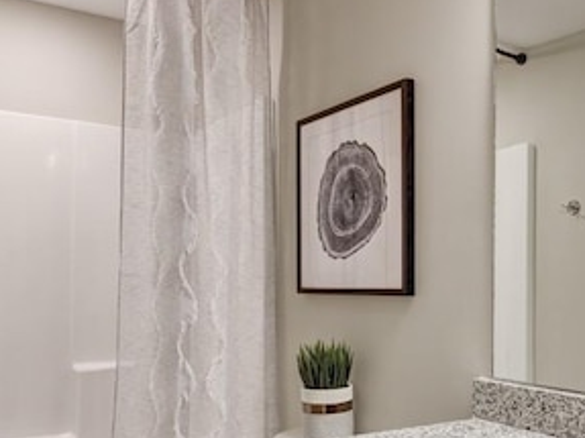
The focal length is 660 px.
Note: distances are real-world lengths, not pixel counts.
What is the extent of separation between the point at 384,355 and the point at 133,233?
2.94 ft

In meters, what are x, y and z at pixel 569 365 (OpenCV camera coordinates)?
(0.61, 0.32, 1.39)

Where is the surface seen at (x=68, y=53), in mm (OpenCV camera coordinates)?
(-995, -725, 3201)

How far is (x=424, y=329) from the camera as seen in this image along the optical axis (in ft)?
6.00

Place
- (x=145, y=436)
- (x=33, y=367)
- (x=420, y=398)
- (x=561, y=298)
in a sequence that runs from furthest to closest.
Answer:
(x=33, y=367)
(x=145, y=436)
(x=420, y=398)
(x=561, y=298)

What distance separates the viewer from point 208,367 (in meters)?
2.25

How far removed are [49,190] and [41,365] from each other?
0.77 metres

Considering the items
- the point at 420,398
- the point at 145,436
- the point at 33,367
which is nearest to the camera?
the point at 420,398

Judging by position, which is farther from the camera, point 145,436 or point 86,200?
point 86,200

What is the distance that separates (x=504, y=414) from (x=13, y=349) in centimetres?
220

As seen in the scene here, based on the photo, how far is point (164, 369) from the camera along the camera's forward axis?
7.16 ft

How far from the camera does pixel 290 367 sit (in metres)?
2.49

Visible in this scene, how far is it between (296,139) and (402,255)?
0.79 meters

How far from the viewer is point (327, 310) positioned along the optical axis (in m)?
2.28

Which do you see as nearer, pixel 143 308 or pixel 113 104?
pixel 143 308

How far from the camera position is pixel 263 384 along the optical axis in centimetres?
237

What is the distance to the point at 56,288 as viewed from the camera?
9.97ft

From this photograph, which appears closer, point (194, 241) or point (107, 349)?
point (194, 241)

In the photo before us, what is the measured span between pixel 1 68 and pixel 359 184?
5.91 ft

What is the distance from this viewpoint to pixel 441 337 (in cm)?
177

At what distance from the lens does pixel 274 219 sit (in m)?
2.52

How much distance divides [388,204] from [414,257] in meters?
0.19

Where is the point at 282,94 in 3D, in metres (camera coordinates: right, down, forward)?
(-0.03, -0.46, 2.61)
